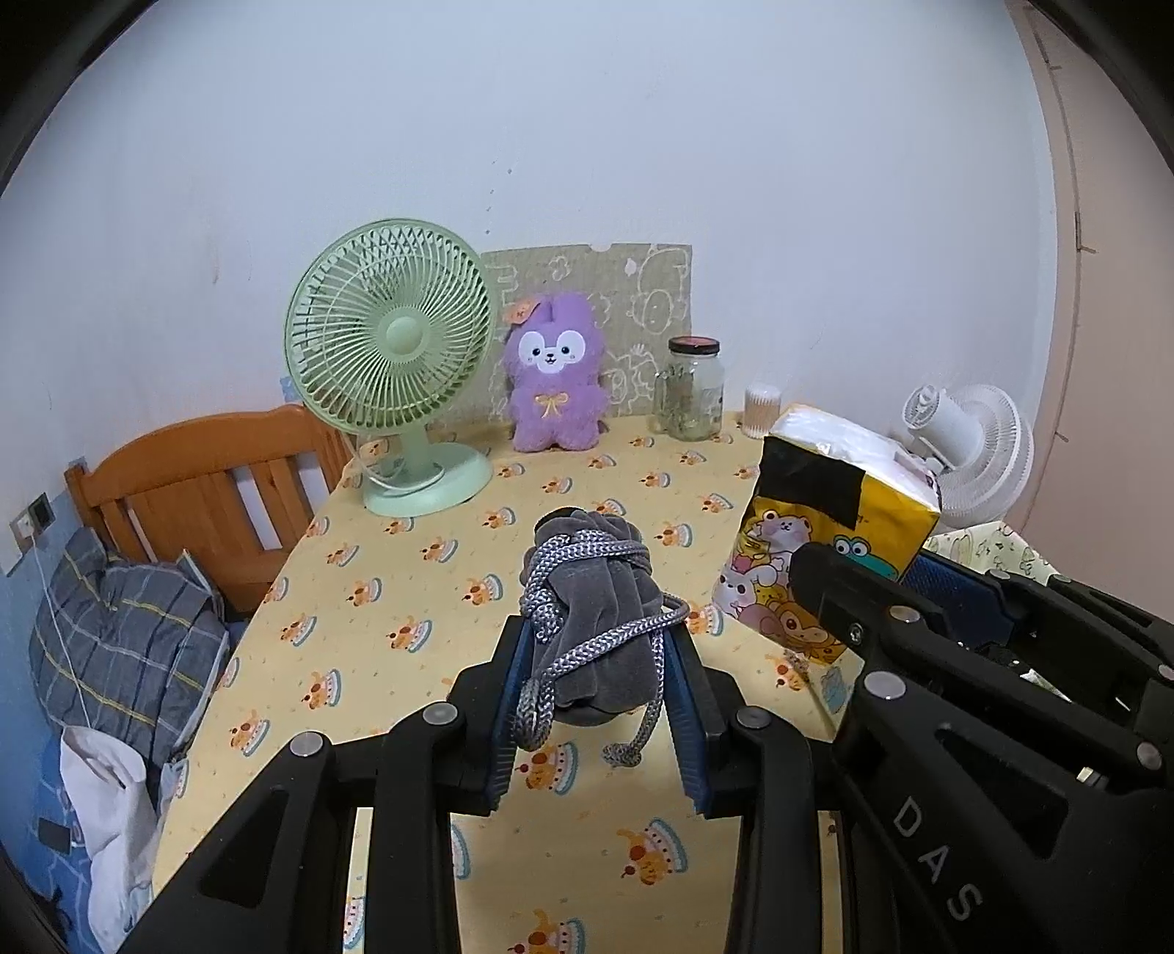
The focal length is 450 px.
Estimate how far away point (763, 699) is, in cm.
27.1
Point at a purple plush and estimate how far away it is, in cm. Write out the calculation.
Pixel: (552, 356)
Edge pixels: (509, 375), (599, 369)
Apparent size = √((599 − 509)² + (375 − 369)²) = 90 px
True size ≈ 12.5 cm
Depth = focal length × true size ÷ apparent size = 450 × 12.5 ÷ 90 = 62.5 cm
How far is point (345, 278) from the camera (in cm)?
31.6
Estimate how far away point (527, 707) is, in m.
0.092
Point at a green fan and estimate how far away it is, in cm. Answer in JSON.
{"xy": [389, 319], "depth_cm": 34.6}
